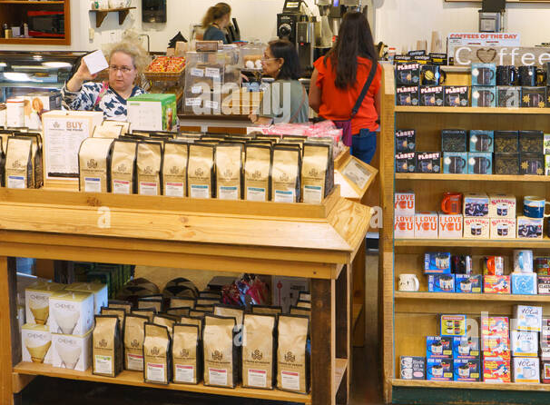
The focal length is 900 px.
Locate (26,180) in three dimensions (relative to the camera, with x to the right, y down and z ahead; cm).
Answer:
(-108, -10, 389)

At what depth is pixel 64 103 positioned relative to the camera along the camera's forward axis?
4.92 metres

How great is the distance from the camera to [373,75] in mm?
5491

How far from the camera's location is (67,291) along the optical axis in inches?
158

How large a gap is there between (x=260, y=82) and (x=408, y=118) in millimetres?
2317

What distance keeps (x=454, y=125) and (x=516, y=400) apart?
1287 millimetres

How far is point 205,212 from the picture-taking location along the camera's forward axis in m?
3.69

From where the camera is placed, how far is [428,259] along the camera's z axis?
427 centimetres

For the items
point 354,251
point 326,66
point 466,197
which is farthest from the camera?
point 326,66

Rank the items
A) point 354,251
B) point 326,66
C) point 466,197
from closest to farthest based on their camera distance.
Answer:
point 354,251
point 466,197
point 326,66

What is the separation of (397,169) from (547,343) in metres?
1.03

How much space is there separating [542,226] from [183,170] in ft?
5.57

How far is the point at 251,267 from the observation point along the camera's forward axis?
3.61 m

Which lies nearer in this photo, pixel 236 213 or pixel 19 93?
pixel 236 213

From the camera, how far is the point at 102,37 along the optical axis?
9.24 m

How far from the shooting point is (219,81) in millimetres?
6376

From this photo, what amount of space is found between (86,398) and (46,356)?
0.35m

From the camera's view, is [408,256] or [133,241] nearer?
[133,241]

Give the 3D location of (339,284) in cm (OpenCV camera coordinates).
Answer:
(30, 38, 422)

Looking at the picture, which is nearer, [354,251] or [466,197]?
[354,251]

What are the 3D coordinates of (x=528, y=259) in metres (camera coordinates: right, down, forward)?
(1.15, 0.25, 4.17)

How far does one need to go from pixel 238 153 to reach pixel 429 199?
1.16 metres

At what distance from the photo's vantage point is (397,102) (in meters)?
4.14
